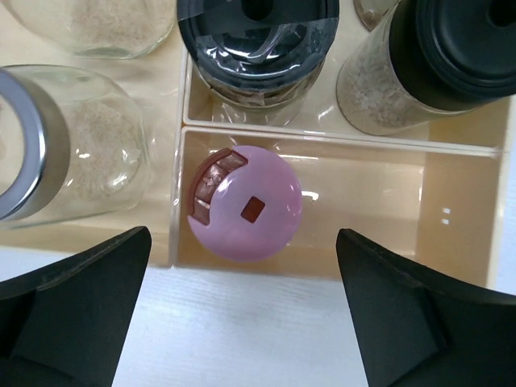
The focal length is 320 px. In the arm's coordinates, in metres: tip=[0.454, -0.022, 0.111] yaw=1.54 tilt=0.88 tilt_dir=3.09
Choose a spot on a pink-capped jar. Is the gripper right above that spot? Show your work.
Pink-capped jar: at (246, 214)
Going straight down, the gripper lands at: (242, 234)
Offset right in the image: about 0.003 m
Offset up in the image: about 0.010 m
Image right, in the arm's axes = (cos(yaw), sin(yaw)) = (cos(1.54), sin(1.54)) = (0.031, 1.000)
Image up, in the arm's axes = (-sin(yaw), cos(yaw)) = (-1.000, 0.031)
Move = offset right * image right + offset up * image up = 0.003 * (0.031, 1.000) + 0.010 * (-1.000, 0.031) = (-0.010, 0.003) m
New position = tip + move = (0.454, -0.022) + (-0.010, 0.003) = (0.444, -0.019) m
Distance to move = sqrt((-0.010)^2 + 0.003^2) = 0.010 m
Lined up (within 0.02 m)? 0.010 < 0.02, so yes
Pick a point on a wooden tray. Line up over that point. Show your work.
Wooden tray: at (326, 262)
Going straight down, the gripper lands at: (242, 234)
Offset right in the image: about 0.054 m
Offset up in the image: about -0.025 m
Image right, in the arm's axes = (cos(yaw), sin(yaw)) = (cos(1.54), sin(1.54)) = (0.031, 1.000)
Image up, in the arm's axes = (-sin(yaw), cos(yaw)) = (-1.000, 0.031)
Move = offset right * image right + offset up * image up = 0.054 * (0.031, 1.000) + (-0.025) * (-1.000, 0.031) = (0.027, 0.053) m
New position = tip + move = (0.454, -0.022) + (0.027, 0.053) = (0.481, 0.031) m
Distance to move = sqrt(0.027^2 + 0.053^2) = 0.059 m
Lined up already (within 0.02 m)? 0.059 >= 0.02, so no
